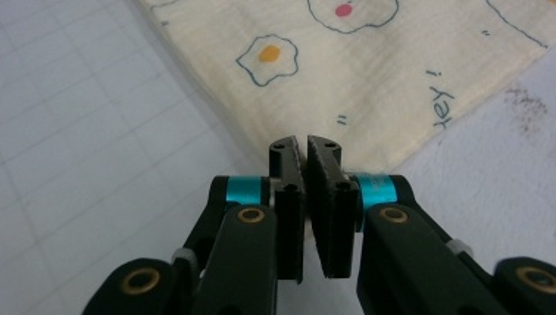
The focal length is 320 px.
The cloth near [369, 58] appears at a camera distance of 14.9 cm.
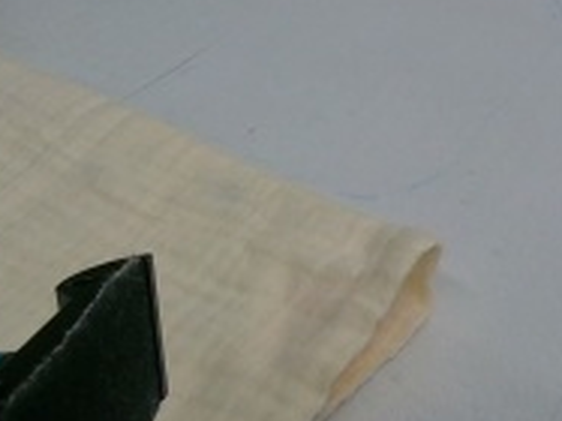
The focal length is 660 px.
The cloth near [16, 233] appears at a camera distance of 23.4 cm.
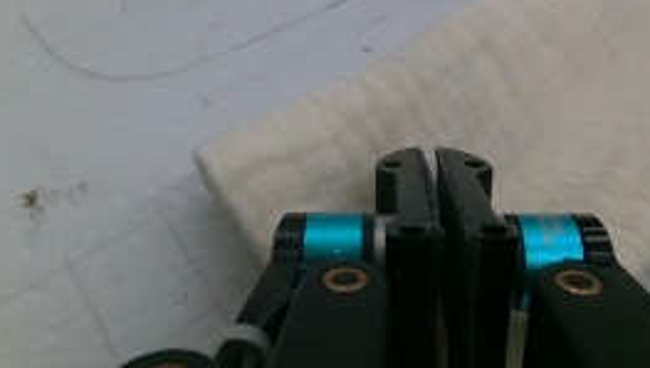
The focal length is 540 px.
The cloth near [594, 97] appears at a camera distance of 13.0 cm.
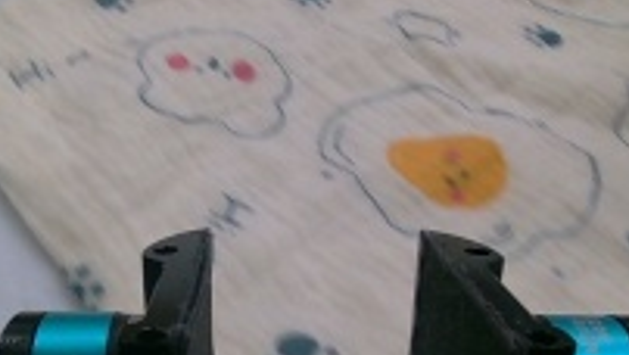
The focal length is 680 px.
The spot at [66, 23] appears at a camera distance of 24.4 cm.
